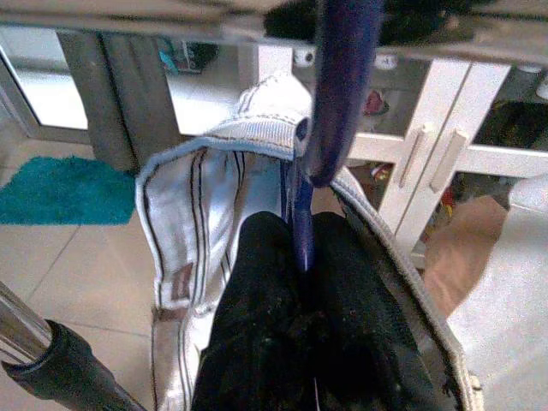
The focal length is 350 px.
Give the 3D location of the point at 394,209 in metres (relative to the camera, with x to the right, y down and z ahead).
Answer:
(0.286, 0.018, 0.822)

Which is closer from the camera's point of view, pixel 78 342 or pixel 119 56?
pixel 78 342

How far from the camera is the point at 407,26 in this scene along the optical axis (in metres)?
0.066

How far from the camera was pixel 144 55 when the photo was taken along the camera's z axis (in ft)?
2.924

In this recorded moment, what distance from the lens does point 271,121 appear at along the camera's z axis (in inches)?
4.45

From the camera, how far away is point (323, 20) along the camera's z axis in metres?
0.059

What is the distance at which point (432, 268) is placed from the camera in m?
0.293

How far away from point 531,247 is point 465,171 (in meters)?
0.540

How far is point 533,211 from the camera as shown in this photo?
8.96 inches

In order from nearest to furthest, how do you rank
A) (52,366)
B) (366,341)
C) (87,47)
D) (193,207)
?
(366,341) < (193,207) < (52,366) < (87,47)

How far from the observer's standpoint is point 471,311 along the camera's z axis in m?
0.269

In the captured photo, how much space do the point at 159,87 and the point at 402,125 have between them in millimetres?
649

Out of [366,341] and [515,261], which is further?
[515,261]

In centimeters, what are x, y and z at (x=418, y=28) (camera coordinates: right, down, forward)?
(2.8, -3.3, 6.6)

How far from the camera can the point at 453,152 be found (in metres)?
0.666

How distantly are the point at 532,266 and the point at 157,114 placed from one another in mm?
970

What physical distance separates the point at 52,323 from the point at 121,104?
0.916 m
